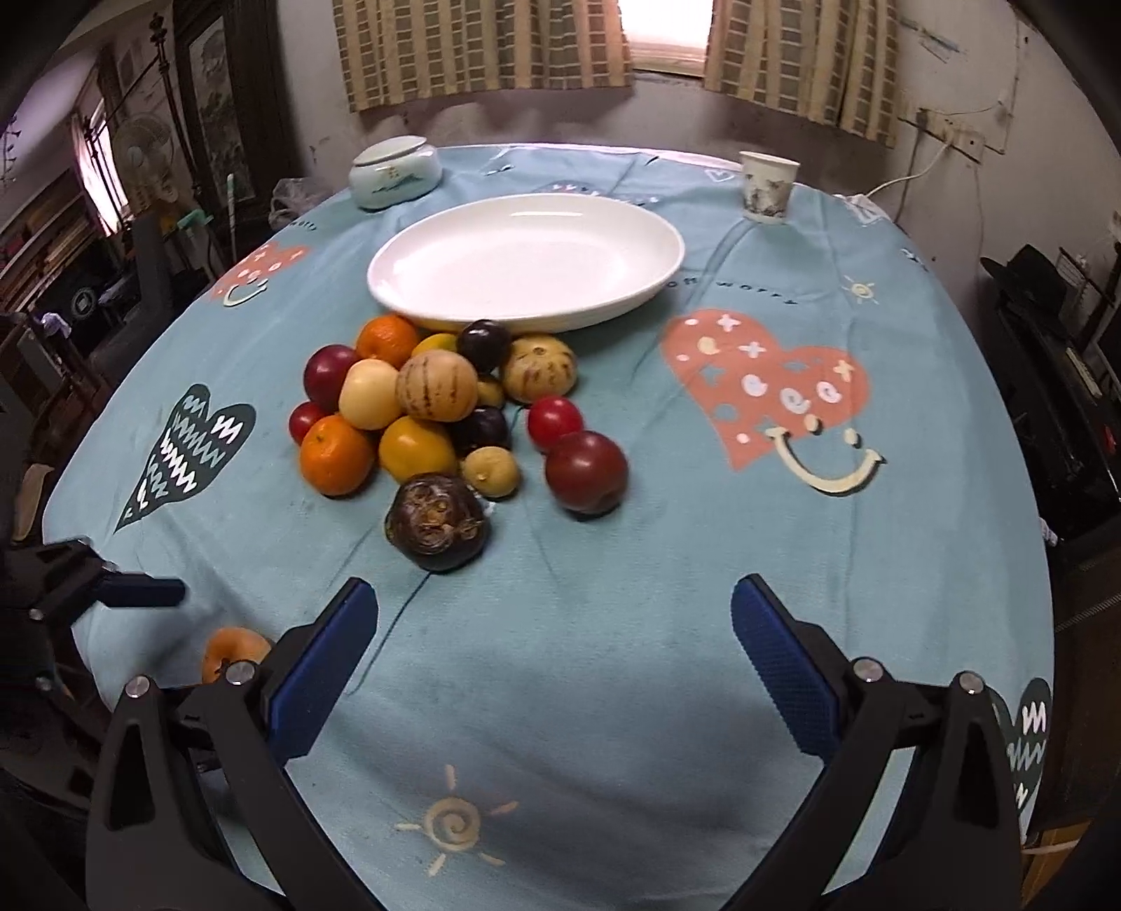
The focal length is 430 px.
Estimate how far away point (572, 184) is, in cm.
48.0
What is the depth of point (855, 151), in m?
0.66
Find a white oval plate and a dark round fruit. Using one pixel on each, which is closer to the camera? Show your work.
White oval plate: at (526, 260), depth ≈ 34.6 cm
Dark round fruit: at (435, 523), depth ≈ 18.5 cm
Depths: 18.5 < 34.6
Closer: dark round fruit
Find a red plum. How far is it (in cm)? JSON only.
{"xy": [586, 474], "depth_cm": 18.9}
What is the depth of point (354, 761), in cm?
13.7
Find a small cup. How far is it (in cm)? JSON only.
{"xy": [769, 186], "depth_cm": 36.7}
